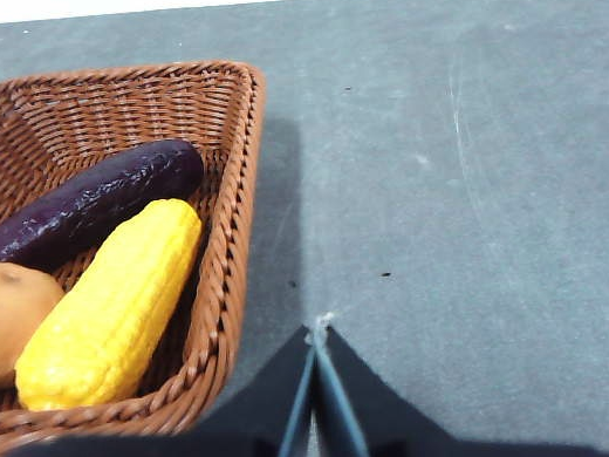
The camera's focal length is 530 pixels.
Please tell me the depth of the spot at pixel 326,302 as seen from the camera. 283 mm
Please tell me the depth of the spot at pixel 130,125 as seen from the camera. 392 mm
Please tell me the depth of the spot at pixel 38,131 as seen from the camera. 383 mm
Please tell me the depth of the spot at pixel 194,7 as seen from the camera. 688 mm
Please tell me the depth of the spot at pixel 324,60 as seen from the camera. 528 mm
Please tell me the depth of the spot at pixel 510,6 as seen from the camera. 606 mm
